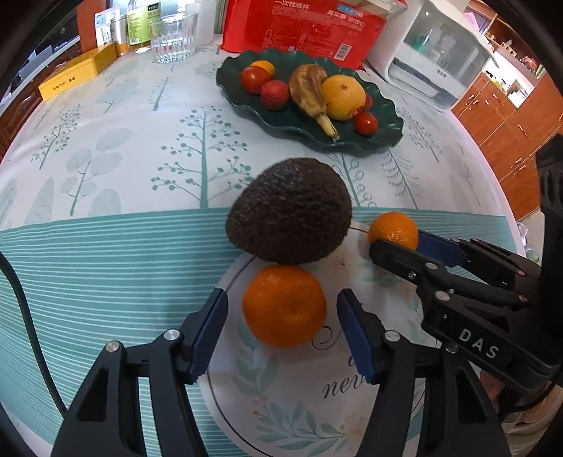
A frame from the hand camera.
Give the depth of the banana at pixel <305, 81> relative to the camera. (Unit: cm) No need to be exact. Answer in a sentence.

In camera coordinates, the banana at pixel <305, 81> has a depth of 17cm.

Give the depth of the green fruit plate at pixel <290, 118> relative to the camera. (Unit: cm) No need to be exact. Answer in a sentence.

In camera coordinates, the green fruit plate at pixel <290, 118> has a depth of 20cm.

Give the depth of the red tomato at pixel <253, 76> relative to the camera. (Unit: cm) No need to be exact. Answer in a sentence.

In camera coordinates, the red tomato at pixel <253, 76> has a depth of 18cm.

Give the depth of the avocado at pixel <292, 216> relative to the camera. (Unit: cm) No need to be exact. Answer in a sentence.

In camera coordinates, the avocado at pixel <292, 216> has a depth of 10cm.

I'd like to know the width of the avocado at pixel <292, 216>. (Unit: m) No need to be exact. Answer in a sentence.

The avocado at pixel <292, 216> is roughly 0.06m across.

